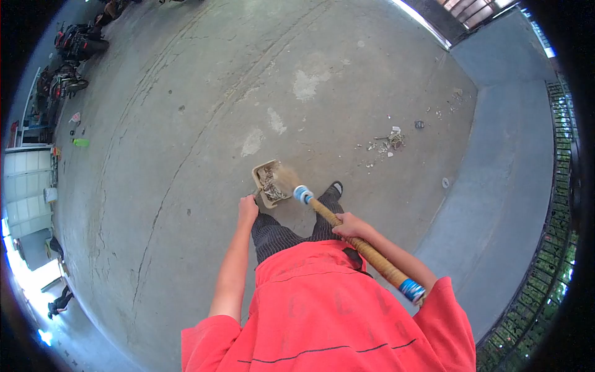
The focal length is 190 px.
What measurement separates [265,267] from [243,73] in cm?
133.5

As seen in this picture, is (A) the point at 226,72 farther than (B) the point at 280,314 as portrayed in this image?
Yes

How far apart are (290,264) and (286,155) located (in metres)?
0.916

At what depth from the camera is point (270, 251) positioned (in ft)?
2.058

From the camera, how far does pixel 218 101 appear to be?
4.089 ft

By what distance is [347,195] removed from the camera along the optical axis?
4.467ft

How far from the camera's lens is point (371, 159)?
4.243 feet

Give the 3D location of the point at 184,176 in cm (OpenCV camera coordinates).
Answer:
(-83.4, -8.0, 130.9)

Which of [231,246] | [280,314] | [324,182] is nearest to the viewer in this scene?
[280,314]

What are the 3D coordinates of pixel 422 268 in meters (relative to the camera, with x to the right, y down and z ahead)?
(0.289, 0.181, 0.324)

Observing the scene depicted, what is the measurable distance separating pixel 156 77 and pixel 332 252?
194.3 cm

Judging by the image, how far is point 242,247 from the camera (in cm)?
46.9

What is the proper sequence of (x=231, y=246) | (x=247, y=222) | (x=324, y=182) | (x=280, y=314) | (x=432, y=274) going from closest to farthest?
(x=280, y=314)
(x=432, y=274)
(x=231, y=246)
(x=247, y=222)
(x=324, y=182)

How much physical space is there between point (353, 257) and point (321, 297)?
8.53 inches

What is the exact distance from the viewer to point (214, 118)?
1.262 m

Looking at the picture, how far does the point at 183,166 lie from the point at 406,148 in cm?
173.9

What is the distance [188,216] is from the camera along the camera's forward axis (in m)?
1.333

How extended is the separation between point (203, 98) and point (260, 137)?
0.575 metres

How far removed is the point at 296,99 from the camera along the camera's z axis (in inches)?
49.14

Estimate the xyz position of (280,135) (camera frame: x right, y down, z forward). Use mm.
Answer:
(-85, -349, 1264)

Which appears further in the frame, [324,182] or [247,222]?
[324,182]

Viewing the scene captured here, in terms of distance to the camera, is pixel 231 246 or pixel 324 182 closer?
pixel 231 246

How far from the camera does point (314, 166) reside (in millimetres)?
1311
